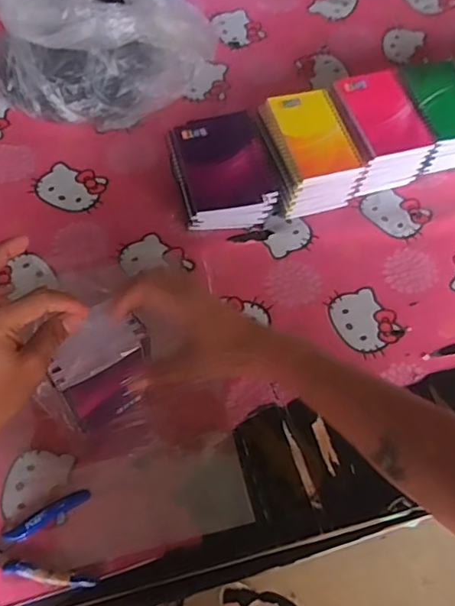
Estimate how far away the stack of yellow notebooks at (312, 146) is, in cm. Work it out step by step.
Opposite edges: (301, 92), (329, 211)
Real size ≈ 15.5 cm
Size in the image = √((329 - 301)² + (211 - 92)²) = 122 px
Focal length ≈ 550 px
Distance = focal length × real size / size in the image = 550 × 15.5 / 122 = 69.9 cm
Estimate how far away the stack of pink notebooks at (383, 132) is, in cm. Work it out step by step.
Opposite edges: (374, 72), (400, 186)
Real size ≈ 15.2 cm
Size in the image = √((400 - 374)² + (186 - 72)²) = 117 px
Distance = focal length × real size / size in the image = 550 × 15.2 / 117 = 71.5 cm
